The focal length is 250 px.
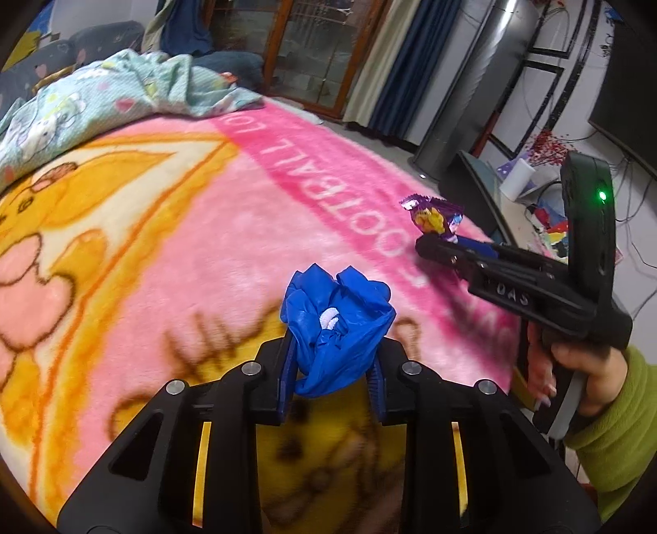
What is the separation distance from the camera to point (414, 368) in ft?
0.246

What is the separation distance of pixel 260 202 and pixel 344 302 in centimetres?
14.1

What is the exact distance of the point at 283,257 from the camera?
0.176 m

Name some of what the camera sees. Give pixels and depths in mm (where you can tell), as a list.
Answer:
- cluttered shelf (530, 197): 932 mm
- crumpled blue plastic bag (335, 312): 96 mm
- light blue quilt (103, 103)
- wrapper (433, 216): 179 mm
- pink blanket (205, 255): 157 mm

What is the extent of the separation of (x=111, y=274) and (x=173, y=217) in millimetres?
67

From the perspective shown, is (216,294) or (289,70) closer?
(216,294)

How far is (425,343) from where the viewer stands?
6.39 inches

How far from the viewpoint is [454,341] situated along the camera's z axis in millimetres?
170

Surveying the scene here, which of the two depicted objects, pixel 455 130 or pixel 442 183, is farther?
pixel 455 130

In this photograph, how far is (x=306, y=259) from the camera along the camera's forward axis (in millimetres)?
181

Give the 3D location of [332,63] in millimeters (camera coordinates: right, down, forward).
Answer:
(39, -1795, 1776)

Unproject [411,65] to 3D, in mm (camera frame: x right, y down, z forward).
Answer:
(617, -1444, 1377)

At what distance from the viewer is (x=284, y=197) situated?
22.0cm

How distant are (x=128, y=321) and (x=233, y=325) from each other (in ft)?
0.217

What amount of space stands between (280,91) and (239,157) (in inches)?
95.39

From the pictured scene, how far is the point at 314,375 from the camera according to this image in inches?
3.34

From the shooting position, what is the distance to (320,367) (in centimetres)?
8.5

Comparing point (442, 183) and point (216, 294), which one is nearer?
point (216, 294)
